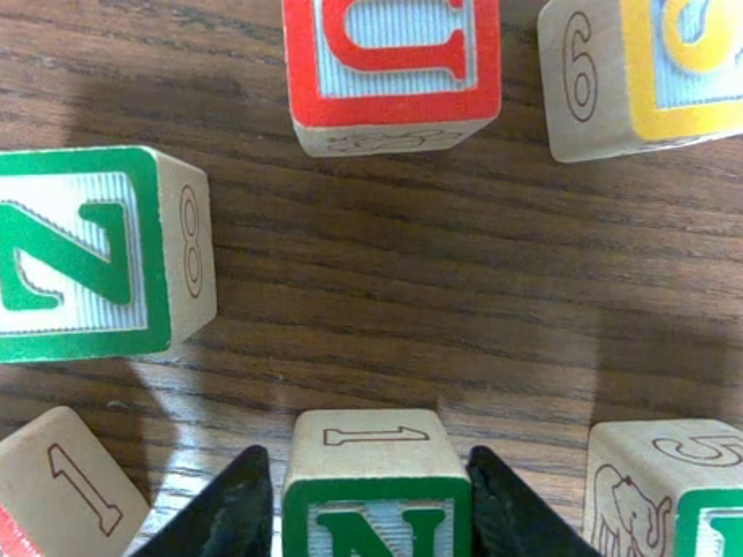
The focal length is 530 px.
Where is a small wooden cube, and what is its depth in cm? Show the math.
Location: (377, 496)
Edge pixels: (283, 496), (470, 494)
Apparent size = √((470 − 283)² + (496 − 494)²) = 187 px
True size ≈ 2.7 cm
Distance from the camera = focal length × true size / apparent size = 530 × 2.7 / 187 = 7.7 cm
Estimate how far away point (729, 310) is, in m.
0.11
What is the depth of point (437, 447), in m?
0.09
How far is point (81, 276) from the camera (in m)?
0.07
